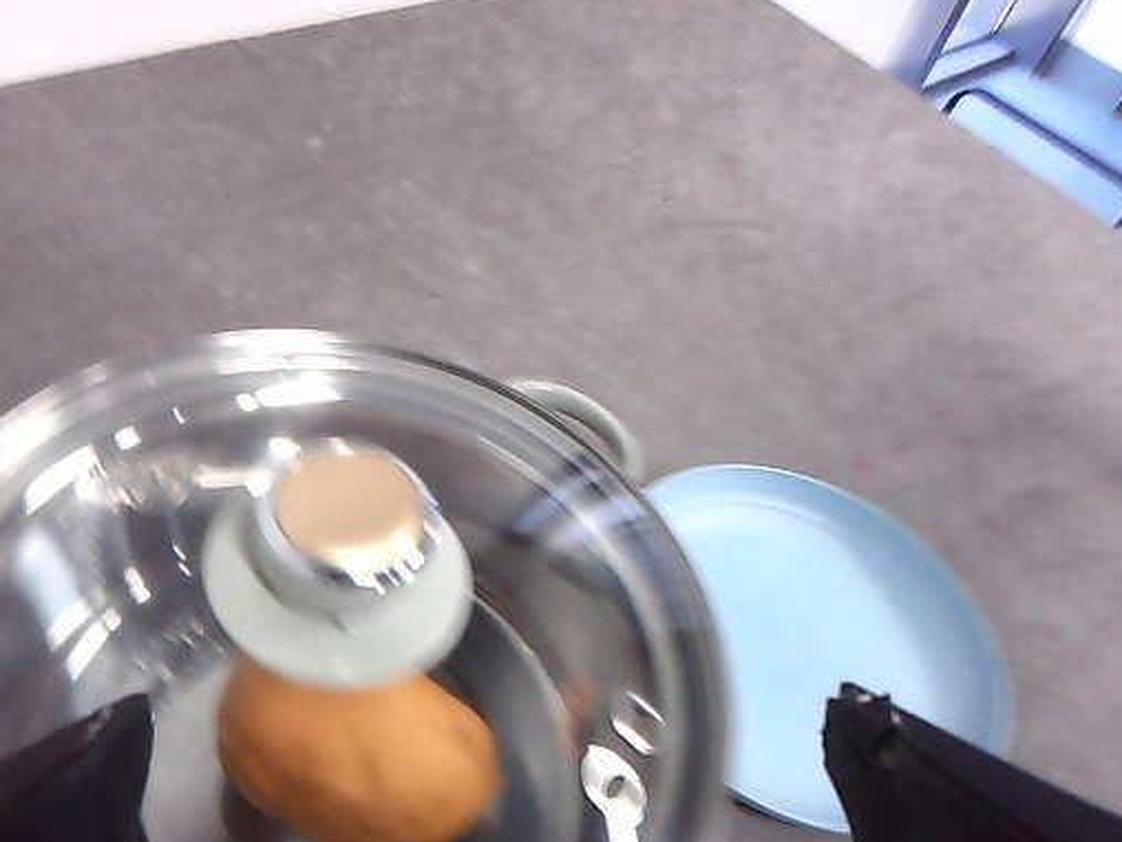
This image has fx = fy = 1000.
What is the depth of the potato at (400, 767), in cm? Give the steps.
Physical size ≈ 9.3 cm
Edges: (219, 749), (500, 777)
Size in pixels = √((500 − 219)² + (777 − 749)²) = 282 px
Distance from the camera = focal length × physical size / size in pixels = 1000 × 9.3 / 282 = 33.0 cm
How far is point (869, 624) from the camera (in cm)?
51.4
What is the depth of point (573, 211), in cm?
71.3
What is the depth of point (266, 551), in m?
0.251
